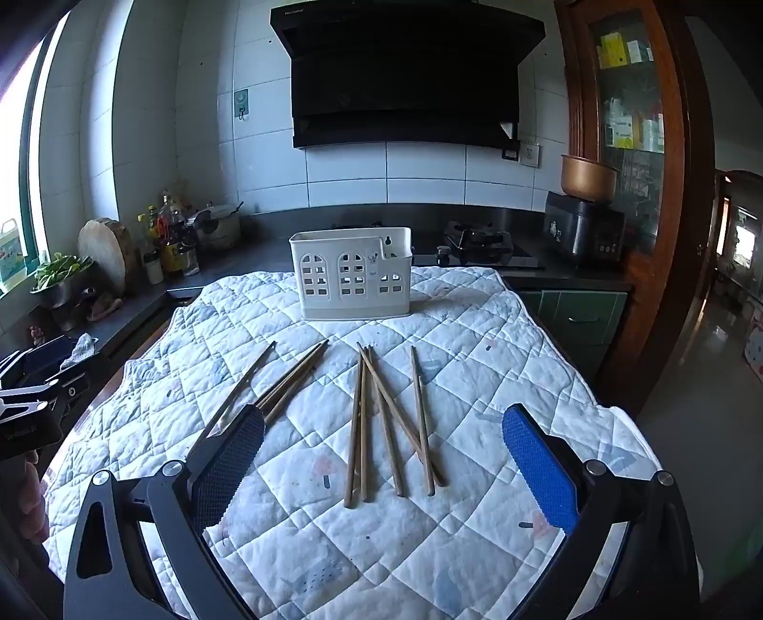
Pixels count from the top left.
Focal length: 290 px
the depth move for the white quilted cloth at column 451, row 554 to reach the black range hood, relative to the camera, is farther
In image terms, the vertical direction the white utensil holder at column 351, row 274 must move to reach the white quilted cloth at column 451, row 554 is down.
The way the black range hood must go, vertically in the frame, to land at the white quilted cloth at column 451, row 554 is down.
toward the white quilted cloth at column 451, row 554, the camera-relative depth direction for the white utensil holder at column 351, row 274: closer
